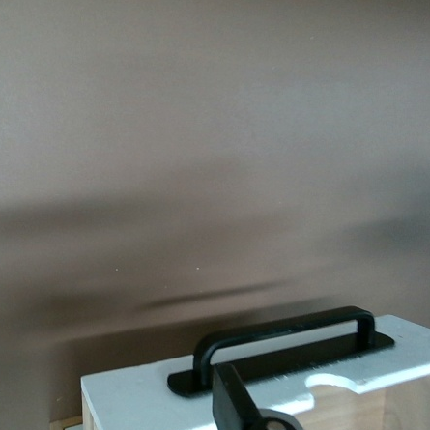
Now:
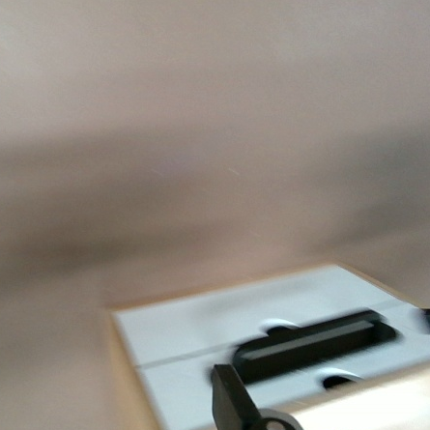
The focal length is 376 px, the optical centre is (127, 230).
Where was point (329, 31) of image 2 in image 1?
[284, 136]
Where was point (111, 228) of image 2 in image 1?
[61, 331]
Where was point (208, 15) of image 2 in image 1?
[167, 117]
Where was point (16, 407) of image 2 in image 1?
out of view
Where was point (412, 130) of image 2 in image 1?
[367, 229]
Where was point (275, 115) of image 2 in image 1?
[236, 213]
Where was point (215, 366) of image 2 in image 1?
on the gripper
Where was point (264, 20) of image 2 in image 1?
[222, 123]
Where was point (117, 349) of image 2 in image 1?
out of view
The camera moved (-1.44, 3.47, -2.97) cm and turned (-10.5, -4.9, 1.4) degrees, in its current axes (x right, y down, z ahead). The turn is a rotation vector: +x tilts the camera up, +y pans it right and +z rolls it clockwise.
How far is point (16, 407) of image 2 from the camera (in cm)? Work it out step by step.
In image 1: out of view, so can't triangulate
Depth by eye ≈ 46.7 cm
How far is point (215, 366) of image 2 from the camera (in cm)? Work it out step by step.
In image 1: it moves with the camera, so can't triangulate
Depth by eye ≈ 14.6 cm
